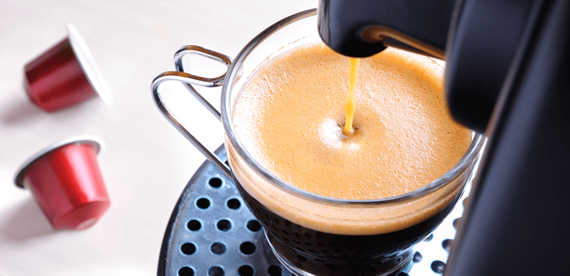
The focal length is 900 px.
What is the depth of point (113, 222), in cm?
29.8
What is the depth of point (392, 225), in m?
0.218
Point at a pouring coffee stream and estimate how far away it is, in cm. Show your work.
Pixel: (351, 96)
Opposite edges: (348, 135), (355, 57)
Size in pixels = sqrt((355 - 348)**2 + (135 - 57)**2) = 78 px
Physical size ~ 2.0 cm
Distance from the camera = focal length * physical size / size in pixels = 900 * 2.0 / 78 = 23.1 cm
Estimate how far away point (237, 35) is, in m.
0.339
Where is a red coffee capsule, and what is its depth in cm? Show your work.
Pixel: (67, 182)
Opposite edges: (54, 144), (84, 228)
Size in pixels = sqrt((84 - 54)**2 + (228 - 144)**2) = 89 px
Physical size ~ 2.9 cm
Distance from the camera = focal length * physical size / size in pixels = 900 * 2.9 / 89 = 29.3 cm
